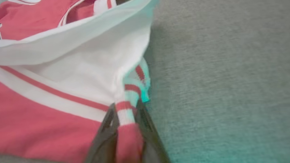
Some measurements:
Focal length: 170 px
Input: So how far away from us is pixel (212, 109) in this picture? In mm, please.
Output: Around 95 mm.
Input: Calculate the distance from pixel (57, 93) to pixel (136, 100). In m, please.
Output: Around 0.057 m.
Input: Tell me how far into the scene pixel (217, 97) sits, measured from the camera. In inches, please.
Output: Around 3.9 in.
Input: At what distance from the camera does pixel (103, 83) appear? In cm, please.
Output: Around 10.7 cm.
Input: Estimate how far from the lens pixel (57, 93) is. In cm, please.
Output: Around 10.7 cm.
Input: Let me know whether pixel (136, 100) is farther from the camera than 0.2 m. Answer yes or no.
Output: No.
